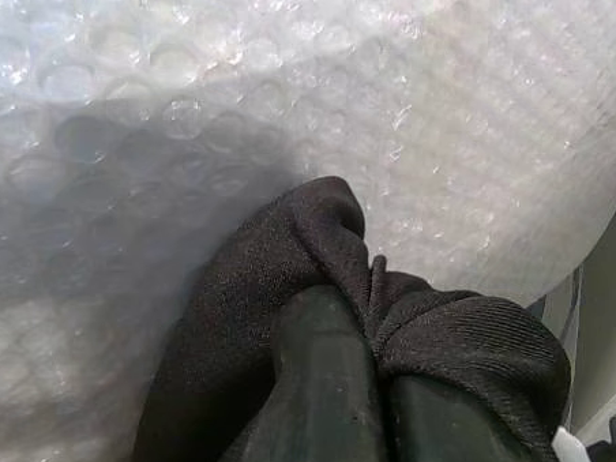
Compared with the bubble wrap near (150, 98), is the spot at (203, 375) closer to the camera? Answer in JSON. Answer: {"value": false}
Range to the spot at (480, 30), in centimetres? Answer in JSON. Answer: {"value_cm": 12.9}
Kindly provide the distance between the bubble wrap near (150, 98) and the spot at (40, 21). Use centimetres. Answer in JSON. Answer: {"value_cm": 1.7}
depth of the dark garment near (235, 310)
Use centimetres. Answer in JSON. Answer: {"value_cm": 10.2}
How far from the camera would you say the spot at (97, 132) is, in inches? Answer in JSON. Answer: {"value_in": 3.2}
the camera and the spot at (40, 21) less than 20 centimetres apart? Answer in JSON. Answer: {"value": true}
